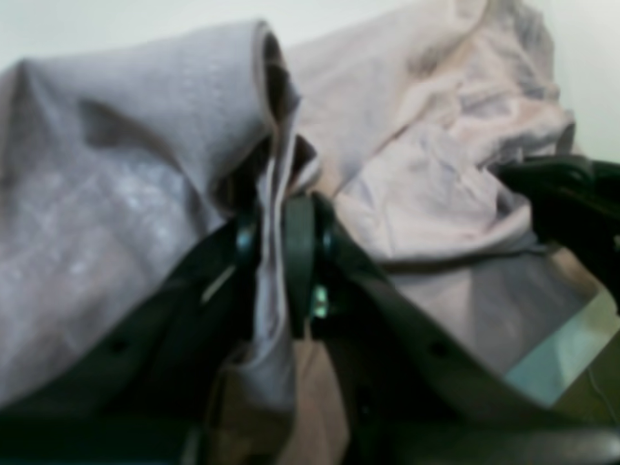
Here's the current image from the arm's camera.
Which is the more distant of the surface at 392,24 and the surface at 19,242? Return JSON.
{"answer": "surface at 392,24"}

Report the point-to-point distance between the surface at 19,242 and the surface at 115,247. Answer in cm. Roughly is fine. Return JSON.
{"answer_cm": 3}

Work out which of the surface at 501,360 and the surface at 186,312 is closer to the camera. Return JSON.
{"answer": "surface at 186,312"}

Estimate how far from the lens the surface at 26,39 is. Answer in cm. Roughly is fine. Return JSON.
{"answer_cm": 12}

